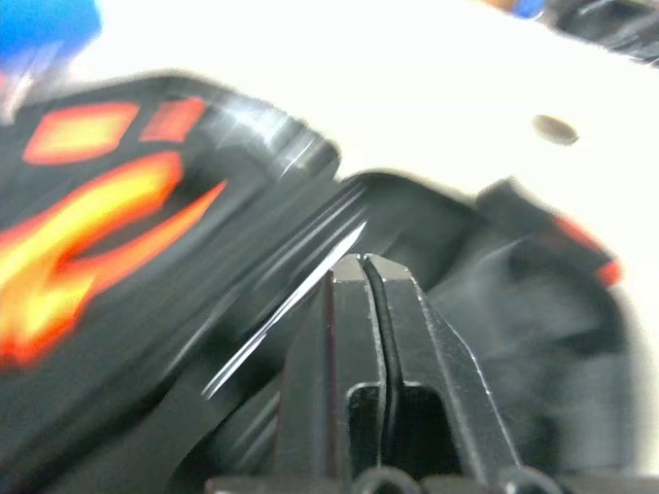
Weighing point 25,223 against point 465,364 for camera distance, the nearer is point 465,364.
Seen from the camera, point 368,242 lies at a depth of 17.6 cm.
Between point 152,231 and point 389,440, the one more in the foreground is point 389,440.
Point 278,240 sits 16.4 cm from the camera.
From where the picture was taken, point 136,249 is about 14.9 cm away.
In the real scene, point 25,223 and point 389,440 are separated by 15.1 cm, point to point.
